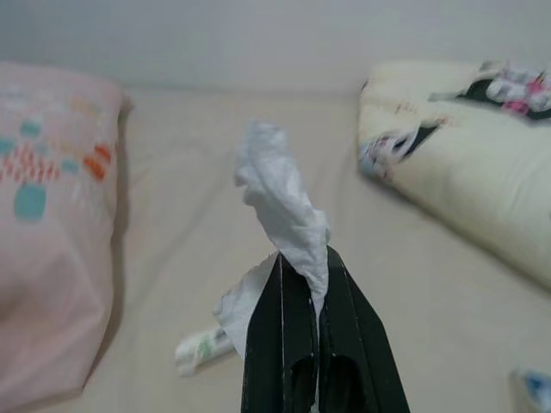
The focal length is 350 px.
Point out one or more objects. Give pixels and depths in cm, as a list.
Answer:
- crumpled white tissue [280, 194]: 7.9 cm
- packet [202, 349]: 29.7 cm

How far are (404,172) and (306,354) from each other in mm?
426

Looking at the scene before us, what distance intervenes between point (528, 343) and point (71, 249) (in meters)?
0.41

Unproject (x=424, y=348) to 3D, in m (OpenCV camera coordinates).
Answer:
(0.130, 0.126, 0.303)

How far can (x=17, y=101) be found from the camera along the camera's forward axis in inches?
16.16

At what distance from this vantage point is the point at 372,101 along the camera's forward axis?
2.409ft

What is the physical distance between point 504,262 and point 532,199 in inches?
3.22

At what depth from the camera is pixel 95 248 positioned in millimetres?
313

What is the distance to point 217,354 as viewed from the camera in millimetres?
295

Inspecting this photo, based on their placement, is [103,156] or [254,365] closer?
[254,365]

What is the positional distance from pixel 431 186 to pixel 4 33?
1118mm

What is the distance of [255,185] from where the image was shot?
0.08 metres

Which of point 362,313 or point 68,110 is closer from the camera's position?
point 362,313

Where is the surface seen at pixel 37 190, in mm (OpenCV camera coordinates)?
(-213, -13, 308)

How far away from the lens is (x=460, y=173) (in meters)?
0.40

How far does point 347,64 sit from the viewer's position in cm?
84.7

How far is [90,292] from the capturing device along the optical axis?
0.29 meters

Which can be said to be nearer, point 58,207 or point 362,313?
point 362,313
